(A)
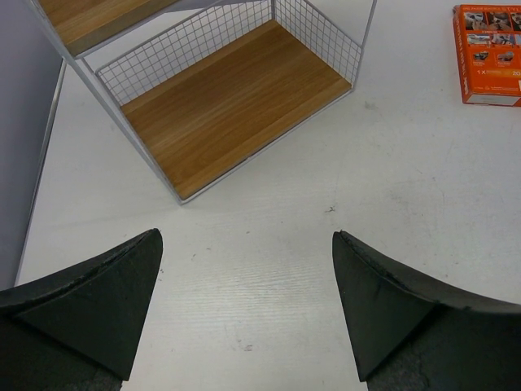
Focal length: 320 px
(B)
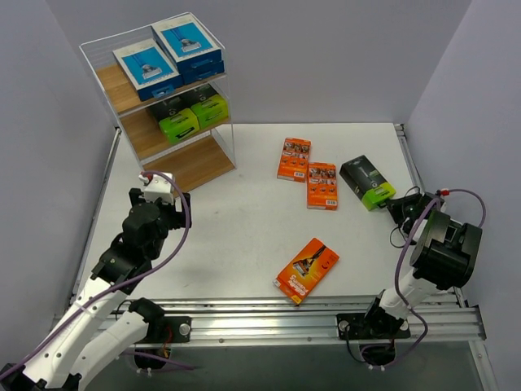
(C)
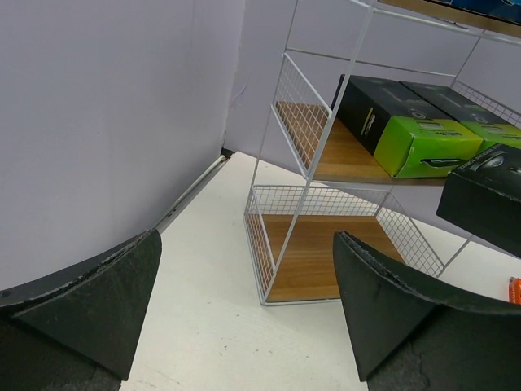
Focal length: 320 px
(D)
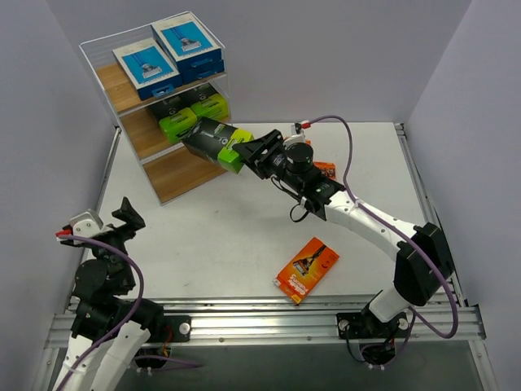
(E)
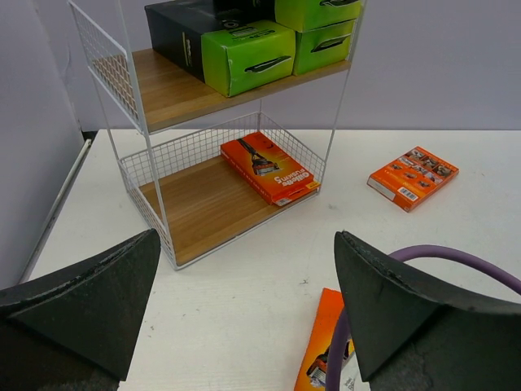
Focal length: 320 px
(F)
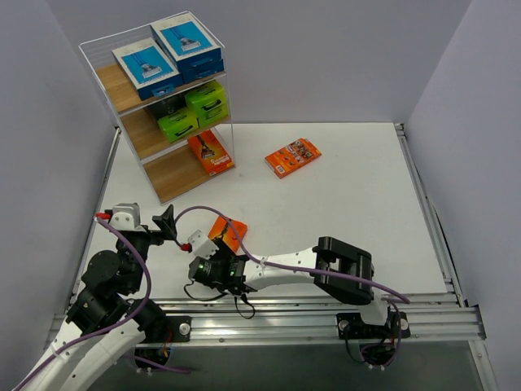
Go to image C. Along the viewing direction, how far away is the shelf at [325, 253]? roughly 0.583 metres
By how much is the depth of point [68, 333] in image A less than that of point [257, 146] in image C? 0.714 metres
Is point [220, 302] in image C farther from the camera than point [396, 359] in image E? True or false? true
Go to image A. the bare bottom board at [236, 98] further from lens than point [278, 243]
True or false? true
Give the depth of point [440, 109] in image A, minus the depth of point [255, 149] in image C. -0.355 metres
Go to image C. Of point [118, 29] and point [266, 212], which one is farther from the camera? point [266, 212]
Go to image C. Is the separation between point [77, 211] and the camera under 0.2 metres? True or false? false
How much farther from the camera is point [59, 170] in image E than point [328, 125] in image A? 0.178 metres
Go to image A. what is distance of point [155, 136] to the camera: roughly 0.450 metres
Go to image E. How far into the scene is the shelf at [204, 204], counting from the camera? roughly 0.555 metres
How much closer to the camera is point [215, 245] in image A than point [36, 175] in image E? 0.159 metres
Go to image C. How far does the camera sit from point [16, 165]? roughly 0.283 metres
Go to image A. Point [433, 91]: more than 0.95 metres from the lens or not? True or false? false
